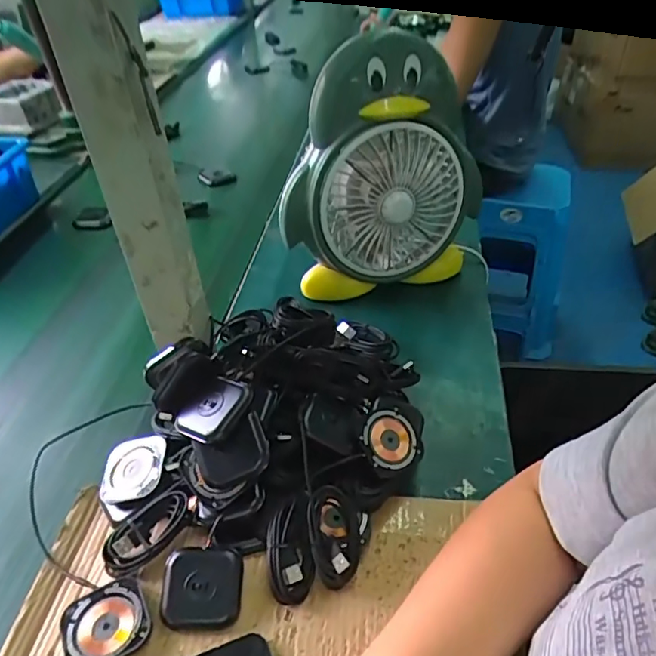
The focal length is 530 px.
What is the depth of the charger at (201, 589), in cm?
41.1
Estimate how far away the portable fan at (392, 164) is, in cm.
64.6
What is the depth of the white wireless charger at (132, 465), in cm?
47.8
